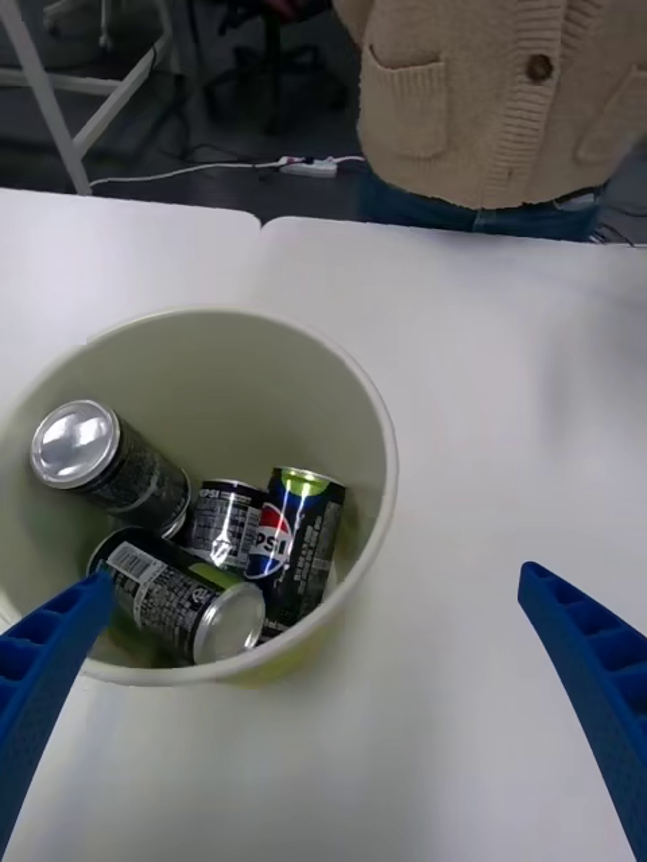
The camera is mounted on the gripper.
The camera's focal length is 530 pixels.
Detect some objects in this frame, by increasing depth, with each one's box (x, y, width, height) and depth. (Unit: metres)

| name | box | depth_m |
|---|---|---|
| black soda can | [88, 528, 176, 136] | 0.268 |
| black soda can | [31, 400, 160, 137] | 0.284 |
| black soda can | [245, 467, 100, 173] | 0.317 |
| black soda can | [178, 479, 89, 97] | 0.343 |
| white plastic bucket | [0, 308, 398, 378] | 0.359 |
| white power strip | [279, 159, 59, 20] | 2.129 |
| black office chair | [204, 0, 144, 133] | 2.240 |

